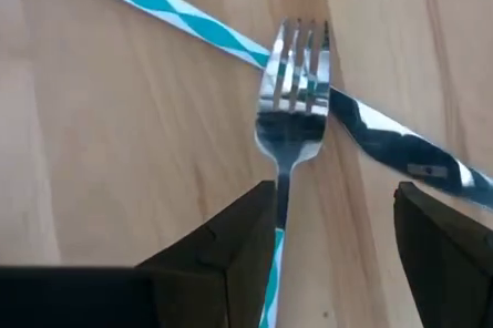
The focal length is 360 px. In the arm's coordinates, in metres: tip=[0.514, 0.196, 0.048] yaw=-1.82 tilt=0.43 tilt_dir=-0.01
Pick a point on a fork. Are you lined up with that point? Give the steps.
Fork: pixel (294, 93)
Where the gripper would land: (337, 181)
Gap right in the image ≈ -0.016 m
Gap up in the image ≈ 0.034 m
Image right, in the arm's axes = (cos(yaw), sin(yaw)) = (cos(-1.82), sin(-1.82)) = (-0.247, -0.969)
Image up, in the arm's axes = (-sin(yaw), cos(yaw)) = (0.969, -0.247)
Move = gap right × image right + gap up × image up = -0.016 × (-0.247, -0.969) + 0.034 × (0.969, -0.247) = (0.037, 0.007) m
Target = tip + move = (0.514, 0.196) + (0.037, 0.007) = (0.551, 0.203) m
Length of the move = √(0.037² + 0.007²) = 0.038 m
Lined up (within 0.02 m)? 0.038 ≥ 0.02, so no
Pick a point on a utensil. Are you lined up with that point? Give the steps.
Utensil: pixel (390, 142)
Where the gripper would land: (337, 181)
Gap right in the image ≈ 0.022 m
Gap up in the image ≈ 0.017 m
Image right, in the arm's axes = (cos(yaw), sin(yaw)) = (cos(-1.82), sin(-1.82)) = (-0.247, -0.969)
Image up, in the arm's axes = (-sin(yaw), cos(yaw)) = (0.969, -0.247)
Move = gap right × image right + gap up × image up = 0.022 × (-0.247, -0.969) + 0.017 × (0.969, -0.247) = (0.011, -0.026) m
Target = tip + move = (0.514, 0.196) + (0.011, -0.026) = (0.525, 0.170) m
Length of the move = √(0.011² + (-0.026)²) = 0.028 m
Lined up (within 0.02 m)? 0.028 ≥ 0.02, so no
